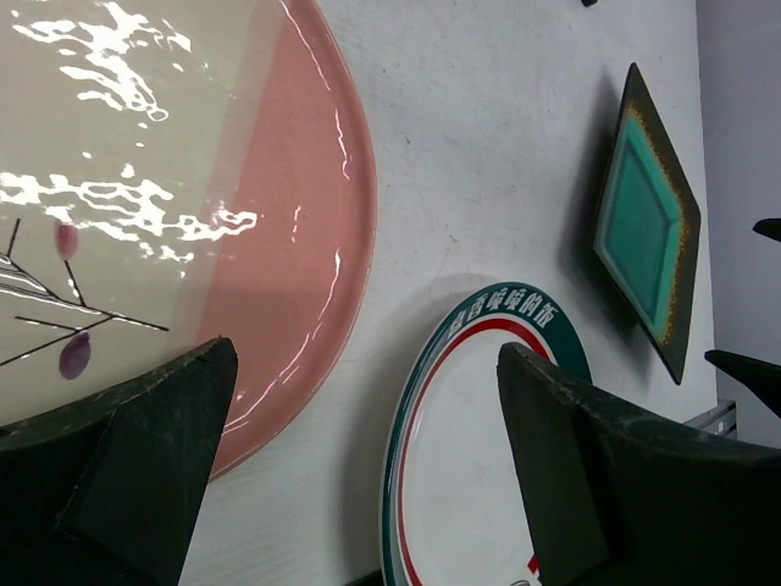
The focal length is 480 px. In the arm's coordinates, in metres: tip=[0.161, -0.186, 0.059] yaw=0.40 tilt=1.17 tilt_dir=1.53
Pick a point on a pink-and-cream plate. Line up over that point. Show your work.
Pink-and-cream plate: at (188, 200)
Where the gripper would land: (288, 350)
Error right in the picture: about -0.038 m
Error up in the picture: about 0.050 m
Picture right, in the arm's axes = (cos(yaw), sin(yaw)) = (cos(0.40), sin(0.40)) = (0.921, 0.389)
Picture up, in the arm's axes = (-sin(yaw), cos(yaw)) = (-0.389, 0.921)
Move = error right * picture right + error up * picture up = -0.038 * (0.921, 0.389) + 0.050 * (-0.389, 0.921) = (-0.054, 0.031) m
New position = tip + move = (0.161, -0.186) + (-0.054, 0.031) = (0.107, -0.155) m
Distance to move = sqrt((-0.054)^2 + 0.031^2) = 0.062 m
Lined up to begin with (within 0.02 m)? 0.062 >= 0.02, so no
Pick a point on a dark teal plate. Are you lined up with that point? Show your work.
Dark teal plate: at (647, 243)
Where the gripper would land: (288, 350)
Error right in the picture: about 0.376 m
Error up in the picture: about 0.094 m
Picture right, in the arm's axes = (cos(yaw), sin(yaw)) = (cos(0.40), sin(0.40)) = (0.921, 0.389)
Picture up, in the arm's axes = (-sin(yaw), cos(yaw)) = (-0.389, 0.921)
Move = error right * picture right + error up * picture up = 0.376 * (0.921, 0.389) + 0.094 * (-0.389, 0.921) = (0.310, 0.233) m
New position = tip + move = (0.161, -0.186) + (0.310, 0.233) = (0.471, 0.047) m
Distance to move = sqrt(0.310^2 + 0.233^2) = 0.388 m
Lined up (within 0.02 m)? 0.388 >= 0.02, so no
